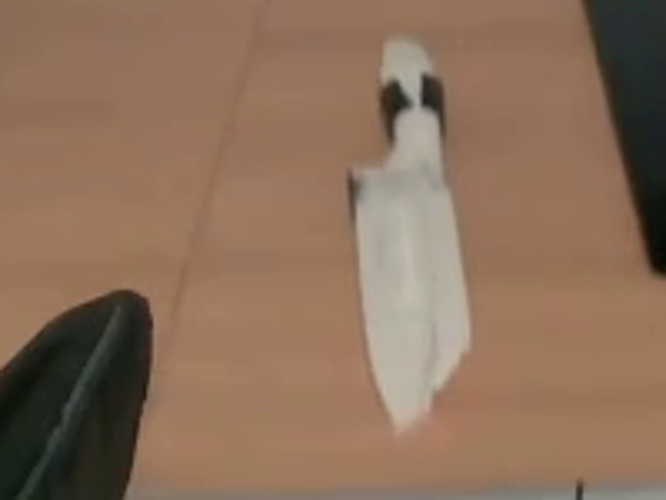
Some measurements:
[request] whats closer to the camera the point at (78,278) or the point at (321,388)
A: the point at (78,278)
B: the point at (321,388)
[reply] B
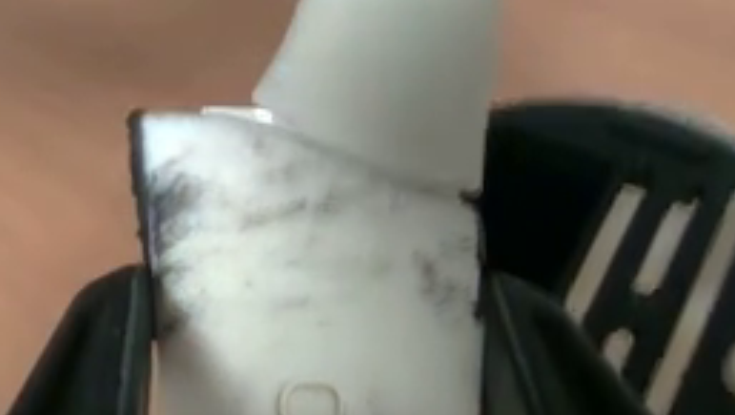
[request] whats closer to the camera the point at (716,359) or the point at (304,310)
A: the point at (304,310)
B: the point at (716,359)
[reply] A
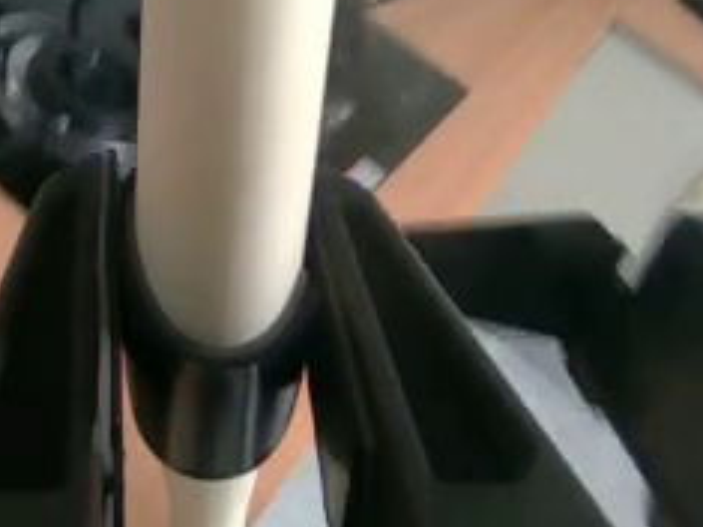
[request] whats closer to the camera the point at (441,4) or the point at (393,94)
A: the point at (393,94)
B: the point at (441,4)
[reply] A
